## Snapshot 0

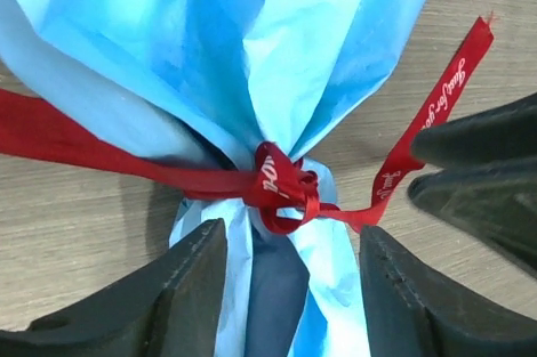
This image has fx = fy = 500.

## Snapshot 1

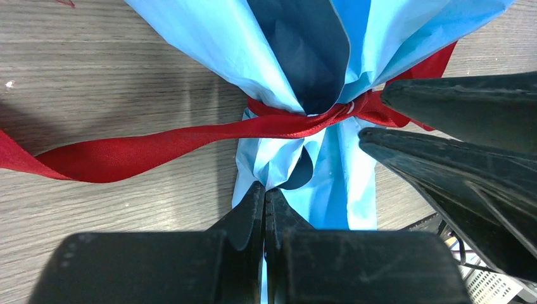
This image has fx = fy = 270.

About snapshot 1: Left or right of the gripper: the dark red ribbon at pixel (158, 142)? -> left
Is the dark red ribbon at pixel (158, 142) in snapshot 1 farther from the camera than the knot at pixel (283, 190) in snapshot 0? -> nope
